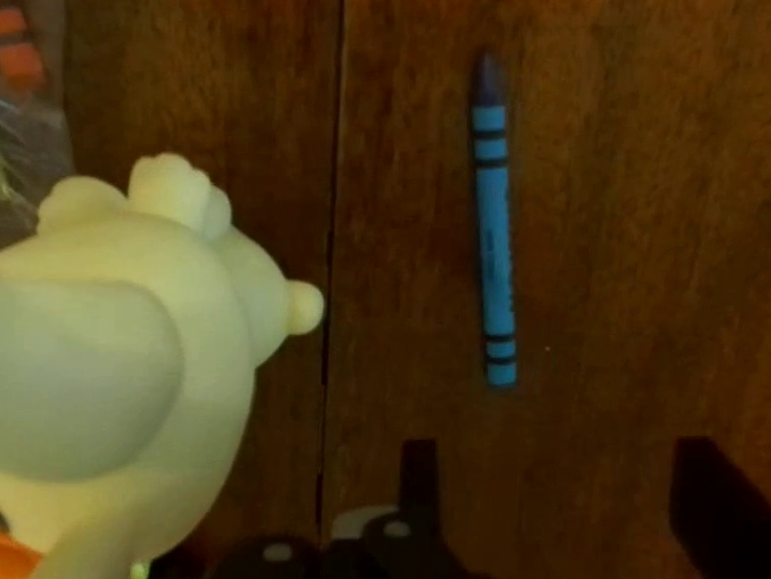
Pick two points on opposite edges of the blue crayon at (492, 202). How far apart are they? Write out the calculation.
Physical span ≈ 8.6 cm
Opposite edges: (486, 56), (500, 387)
Apparent span = √((500 − 486)² + (387 − 56)²) = 331 px
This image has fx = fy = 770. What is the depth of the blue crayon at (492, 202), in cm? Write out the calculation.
Depth = focal length × physical span ÷ apparent span = 770 × 8.6 ÷ 331 = 20.0 cm
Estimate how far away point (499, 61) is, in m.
0.18
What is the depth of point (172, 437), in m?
0.12
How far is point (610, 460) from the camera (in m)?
0.23
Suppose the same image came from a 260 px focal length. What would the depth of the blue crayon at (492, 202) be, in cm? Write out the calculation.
Depth = focal length × physical span ÷ apparent span = 260 × 8.6 ÷ 331 = 6.8 cm
